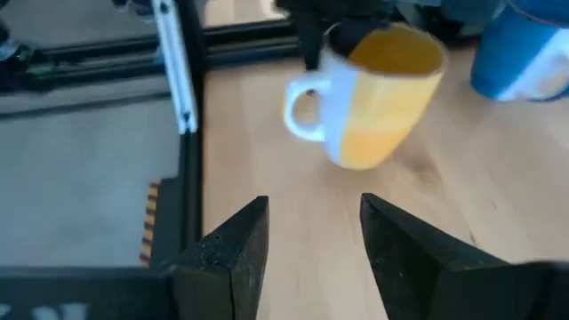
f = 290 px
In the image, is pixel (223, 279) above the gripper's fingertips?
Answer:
No.
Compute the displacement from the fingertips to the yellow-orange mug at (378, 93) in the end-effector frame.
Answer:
5.0 cm to the right, 3.0 cm up and 9.5 cm forward in the gripper frame.
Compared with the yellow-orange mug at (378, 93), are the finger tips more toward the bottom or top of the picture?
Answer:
The finger tips are nearer the bottom of the picture than the yellow-orange mug at (378, 93).
